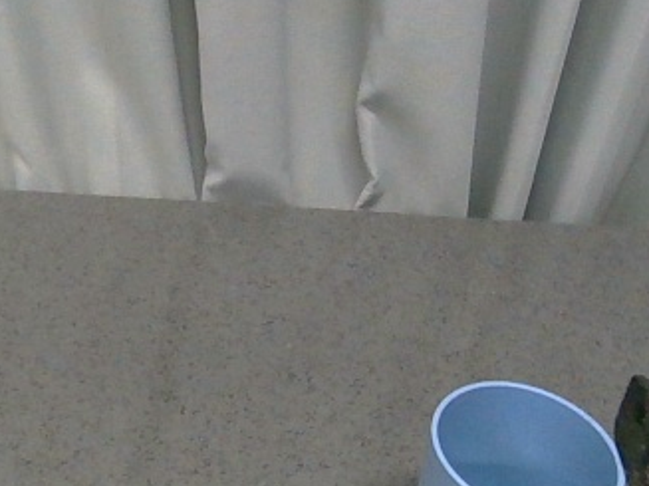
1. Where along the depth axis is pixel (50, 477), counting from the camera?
41.9 cm.
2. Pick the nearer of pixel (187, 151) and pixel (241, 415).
Pixel (241, 415).
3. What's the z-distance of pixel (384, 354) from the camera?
55.5 cm.
